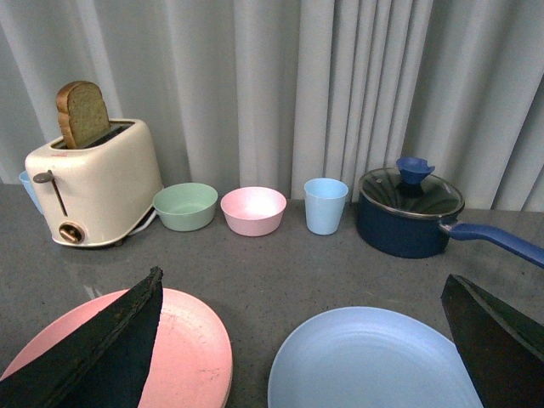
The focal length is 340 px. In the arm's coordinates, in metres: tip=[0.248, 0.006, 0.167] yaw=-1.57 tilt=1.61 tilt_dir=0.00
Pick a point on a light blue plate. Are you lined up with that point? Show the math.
Light blue plate: pixel (374, 361)
Where the gripper would land if lowered straight down: below the picture
Offset right in the picture ≈ 0.100 m
Offset up in the picture ≈ 0.178 m
Picture right, in the arm's axes = (cos(yaw), sin(yaw)) = (cos(-1.57), sin(-1.57)) = (0.001, -1.000)
Picture up, in the arm's axes = (-sin(yaw), cos(yaw)) = (1.000, 0.001)
Move = offset right × picture right + offset up × picture up = 0.100 × (0.001, -1.000) + 0.178 × (1.000, 0.001) = (0.178, -0.100) m
Goal = tip + move = (0.248, 0.006) + (0.178, -0.100) = (0.426, -0.094) m
Length of the move = √(0.178² + (-0.100)²) = 0.204 m
Lined up (within 0.02 m)? 0.204 ≥ 0.02, so no
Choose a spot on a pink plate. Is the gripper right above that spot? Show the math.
Pink plate: pixel (183, 348)
Where the gripper would land if lowered straight down: below the picture
Offset right in the picture ≈ -0.118 m
Offset up in the picture ≈ 0.190 m
Picture right, in the arm's axes = (cos(yaw), sin(yaw)) = (cos(-1.57), sin(-1.57)) = (0.001, -1.000)
Picture up, in the arm's axes = (-sin(yaw), cos(yaw)) = (1.000, 0.001)
Move = offset right × picture right + offset up × picture up = -0.118 × (0.001, -1.000) + 0.190 × (1.000, 0.001) = (0.190, 0.118) m
Goal = tip + move = (0.248, 0.006) + (0.190, 0.118) = (0.438, 0.124) m
Length of the move = √(0.190² + 0.118²) = 0.224 m
Lined up (within 0.02 m)? 0.224 ≥ 0.02, so no
